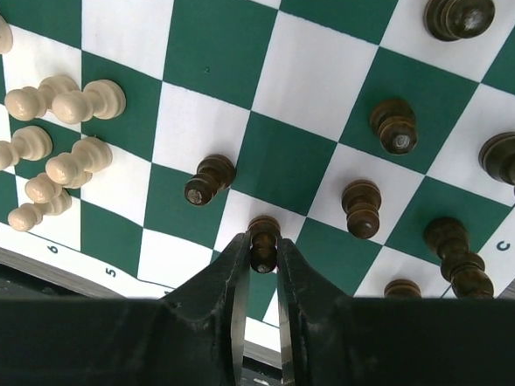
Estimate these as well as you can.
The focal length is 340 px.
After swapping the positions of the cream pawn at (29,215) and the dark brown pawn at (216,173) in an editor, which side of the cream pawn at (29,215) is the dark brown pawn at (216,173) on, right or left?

Left.

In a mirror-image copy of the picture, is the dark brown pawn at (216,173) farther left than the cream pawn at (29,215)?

Yes.

